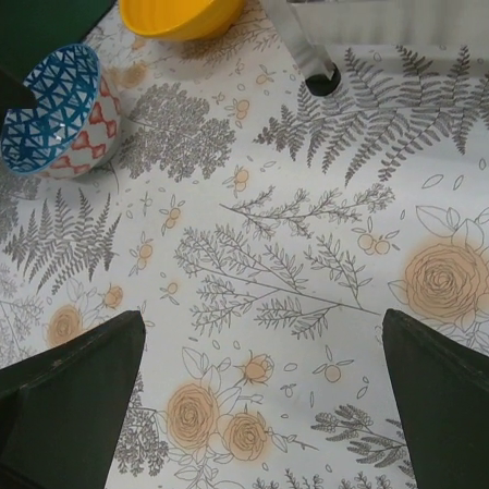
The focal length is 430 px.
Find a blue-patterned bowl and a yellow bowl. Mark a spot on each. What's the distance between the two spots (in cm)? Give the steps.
Blue-patterned bowl: pixel (63, 114), depth ≈ 39.1 cm
Yellow bowl: pixel (198, 15), depth ≈ 30.0 cm
Difference in the image plane ≈ 14.4 cm
Depth difference = 39.1 − 30.0 = 9.1 cm
Distance = √(difference in the image plane² + depth difference²) = √(14.4² + 9.1²) = 17.0 cm
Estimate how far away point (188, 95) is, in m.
0.353
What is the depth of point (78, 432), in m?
0.099
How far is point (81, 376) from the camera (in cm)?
10.0
